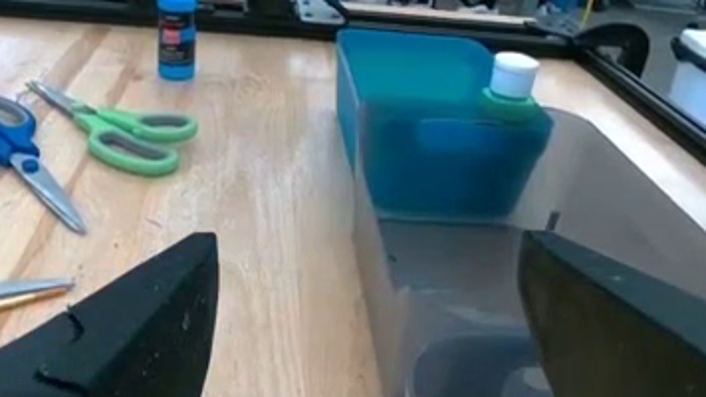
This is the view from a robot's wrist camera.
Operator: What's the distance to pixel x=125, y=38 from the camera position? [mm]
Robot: 651 mm
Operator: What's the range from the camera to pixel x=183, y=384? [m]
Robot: 0.088 m
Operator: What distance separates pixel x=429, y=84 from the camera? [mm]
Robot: 576 mm
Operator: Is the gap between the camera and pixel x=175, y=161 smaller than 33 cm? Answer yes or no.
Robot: No
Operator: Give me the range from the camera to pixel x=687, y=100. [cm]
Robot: 194.3 cm
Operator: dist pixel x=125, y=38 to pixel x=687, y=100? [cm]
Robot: 177.9 cm
